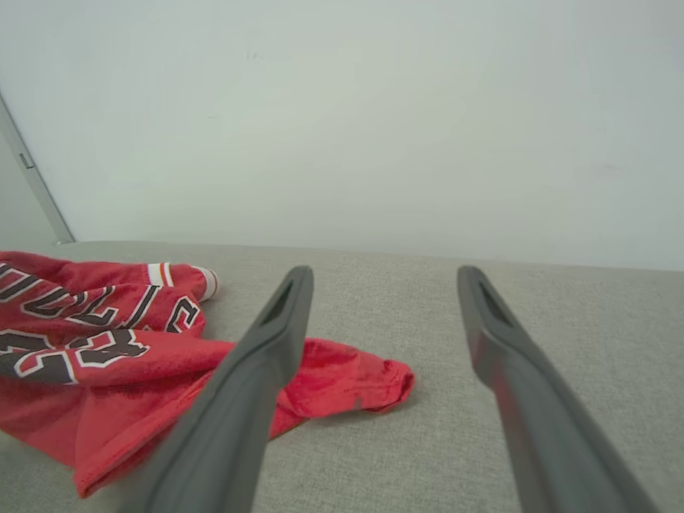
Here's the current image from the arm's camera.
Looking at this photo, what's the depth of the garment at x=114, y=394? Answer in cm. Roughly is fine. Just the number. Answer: 24
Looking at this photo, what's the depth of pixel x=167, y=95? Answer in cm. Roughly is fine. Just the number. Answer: 67
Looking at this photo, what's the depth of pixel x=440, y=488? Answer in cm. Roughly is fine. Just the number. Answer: 20
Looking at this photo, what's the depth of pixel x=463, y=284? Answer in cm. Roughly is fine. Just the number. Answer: 10
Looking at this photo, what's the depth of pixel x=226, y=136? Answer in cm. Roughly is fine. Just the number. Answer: 67
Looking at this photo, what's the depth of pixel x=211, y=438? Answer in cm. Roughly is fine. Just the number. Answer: 6
